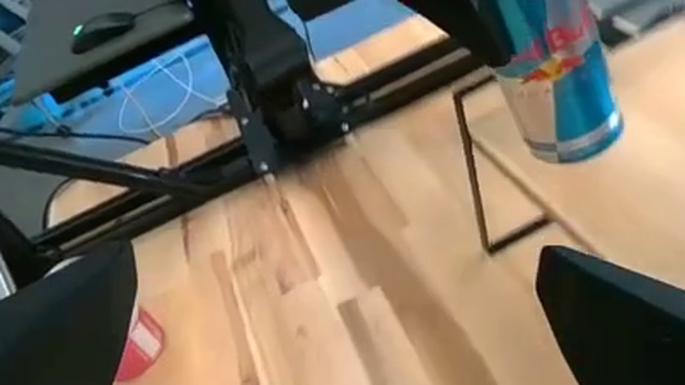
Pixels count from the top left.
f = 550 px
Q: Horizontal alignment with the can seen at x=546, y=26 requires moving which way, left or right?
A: Right
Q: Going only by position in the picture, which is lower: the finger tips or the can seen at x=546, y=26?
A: The finger tips
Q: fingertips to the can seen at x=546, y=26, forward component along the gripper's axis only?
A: 16.7 cm
